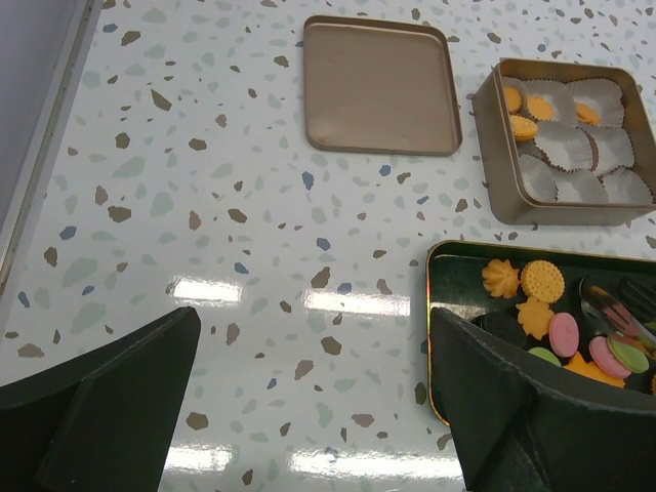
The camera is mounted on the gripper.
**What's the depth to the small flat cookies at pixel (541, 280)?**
424 millimetres

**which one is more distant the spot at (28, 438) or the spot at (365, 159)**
The spot at (365, 159)

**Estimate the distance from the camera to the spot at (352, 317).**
395 millimetres

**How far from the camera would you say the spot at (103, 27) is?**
447 millimetres

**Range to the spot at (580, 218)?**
444 millimetres

